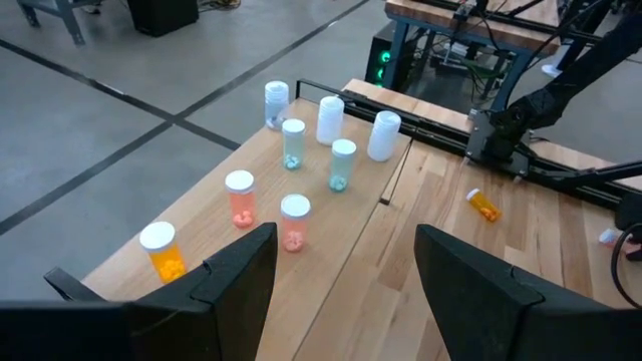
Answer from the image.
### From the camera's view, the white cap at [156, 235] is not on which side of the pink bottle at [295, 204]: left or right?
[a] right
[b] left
[a] right

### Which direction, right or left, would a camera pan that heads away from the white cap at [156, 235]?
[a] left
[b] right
[b] right

